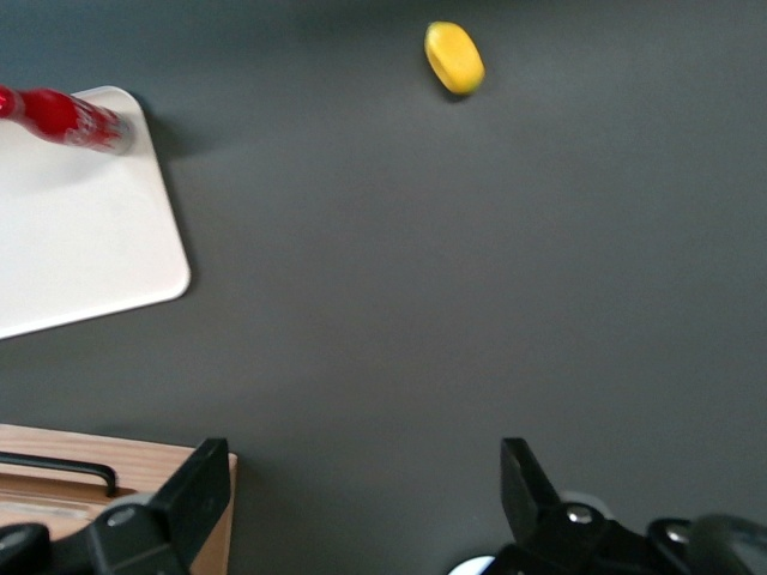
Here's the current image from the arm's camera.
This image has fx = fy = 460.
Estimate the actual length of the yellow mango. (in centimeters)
8.6 cm
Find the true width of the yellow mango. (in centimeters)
5.4 cm
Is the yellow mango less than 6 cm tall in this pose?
yes
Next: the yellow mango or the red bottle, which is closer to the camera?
the red bottle
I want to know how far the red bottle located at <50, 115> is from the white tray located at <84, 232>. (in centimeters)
18.4 cm
